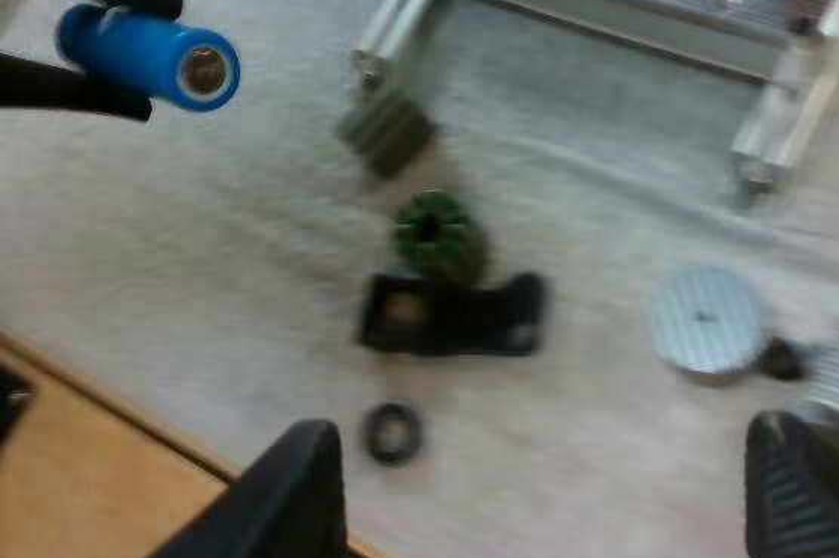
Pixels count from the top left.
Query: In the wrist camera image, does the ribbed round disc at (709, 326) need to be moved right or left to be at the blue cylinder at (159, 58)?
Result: Left
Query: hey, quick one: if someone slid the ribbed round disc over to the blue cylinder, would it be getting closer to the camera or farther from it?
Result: Closer
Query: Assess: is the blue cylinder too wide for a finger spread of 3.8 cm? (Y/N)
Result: N
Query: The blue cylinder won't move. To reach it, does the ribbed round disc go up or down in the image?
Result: Up
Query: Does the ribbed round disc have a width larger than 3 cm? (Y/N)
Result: Y
